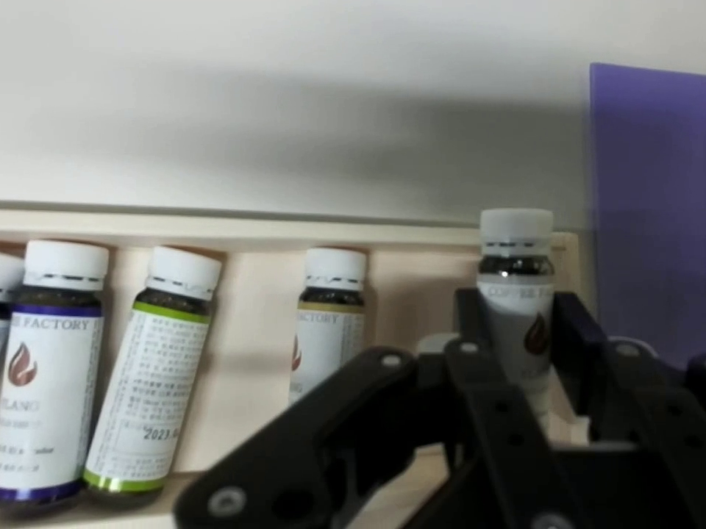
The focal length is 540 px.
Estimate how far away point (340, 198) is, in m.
0.210
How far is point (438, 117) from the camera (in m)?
0.223
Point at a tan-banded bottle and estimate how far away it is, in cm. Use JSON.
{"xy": [327, 341], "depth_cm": 18.4}
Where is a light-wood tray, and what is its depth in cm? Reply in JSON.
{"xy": [241, 225], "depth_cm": 19.2}
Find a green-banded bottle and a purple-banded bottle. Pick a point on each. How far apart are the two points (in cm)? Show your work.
Green-banded bottle: at (150, 389), depth ≈ 16.8 cm
Purple-banded bottle: at (51, 381), depth ≈ 16.2 cm
Gap across the image ≈ 2.7 cm
Depth gap = 16.8 − 16.2 = 0.6 cm
Distance = √(gap across the image² + depth gap²) = √(2.7² + 0.6²) = 2.8 cm
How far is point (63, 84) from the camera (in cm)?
18.5
